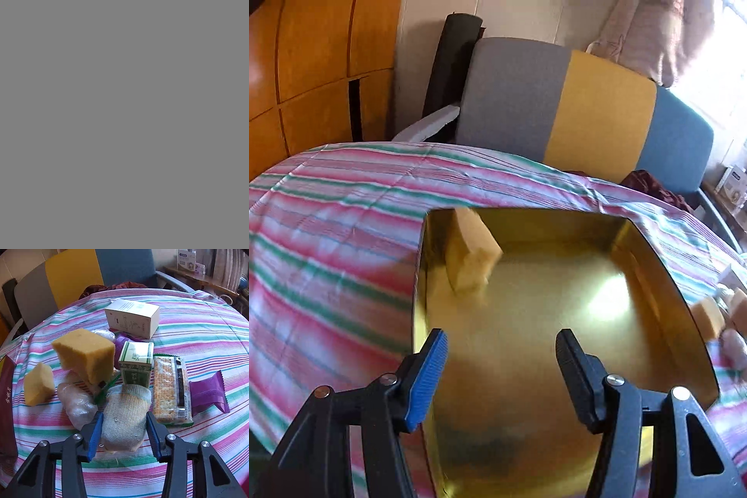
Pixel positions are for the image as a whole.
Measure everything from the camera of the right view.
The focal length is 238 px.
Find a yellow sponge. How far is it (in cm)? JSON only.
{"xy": [473, 253], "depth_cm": 20.5}
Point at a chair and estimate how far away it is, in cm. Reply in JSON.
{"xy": [568, 101], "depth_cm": 70.5}
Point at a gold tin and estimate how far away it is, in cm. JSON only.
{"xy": [677, 305], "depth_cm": 22.3}
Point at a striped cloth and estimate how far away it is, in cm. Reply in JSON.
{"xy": [313, 240], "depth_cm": 25.6}
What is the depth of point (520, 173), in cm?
42.4
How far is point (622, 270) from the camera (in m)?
0.303
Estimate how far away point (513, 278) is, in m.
0.266
